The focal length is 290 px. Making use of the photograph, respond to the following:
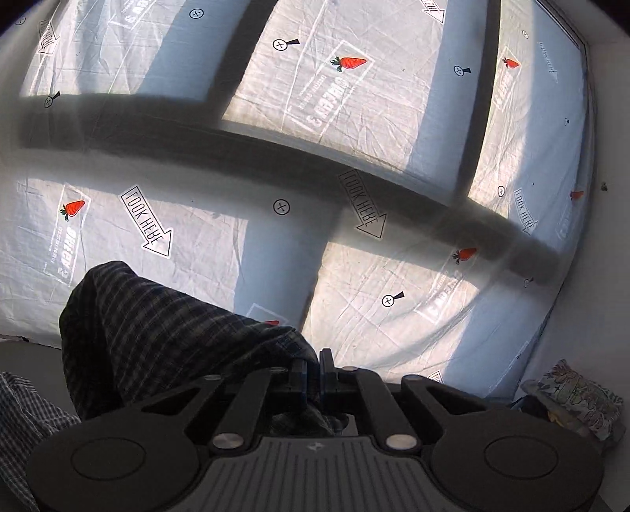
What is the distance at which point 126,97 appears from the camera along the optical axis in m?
0.394

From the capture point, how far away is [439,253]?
0.615m

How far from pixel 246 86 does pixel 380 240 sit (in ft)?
1.322

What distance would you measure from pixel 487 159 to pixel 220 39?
25.12 inches

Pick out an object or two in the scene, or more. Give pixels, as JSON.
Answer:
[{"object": "plaid shirt", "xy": [169, 339]}]

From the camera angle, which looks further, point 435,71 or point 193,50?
point 435,71

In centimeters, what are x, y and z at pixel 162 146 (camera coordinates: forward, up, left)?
(44.6, 25.4, 27.5)

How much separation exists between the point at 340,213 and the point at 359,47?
367 mm

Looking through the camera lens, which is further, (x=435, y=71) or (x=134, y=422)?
(x=435, y=71)

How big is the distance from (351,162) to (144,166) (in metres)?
0.393

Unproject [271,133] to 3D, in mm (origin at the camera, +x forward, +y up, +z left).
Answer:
(485, 276, 75)

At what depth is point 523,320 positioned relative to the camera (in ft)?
2.473

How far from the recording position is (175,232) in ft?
1.668

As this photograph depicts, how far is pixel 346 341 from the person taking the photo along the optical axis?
2.162ft

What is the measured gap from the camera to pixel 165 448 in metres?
0.054

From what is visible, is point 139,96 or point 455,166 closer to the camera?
point 139,96

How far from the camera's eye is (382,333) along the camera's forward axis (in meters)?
0.667

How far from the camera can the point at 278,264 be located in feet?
1.854
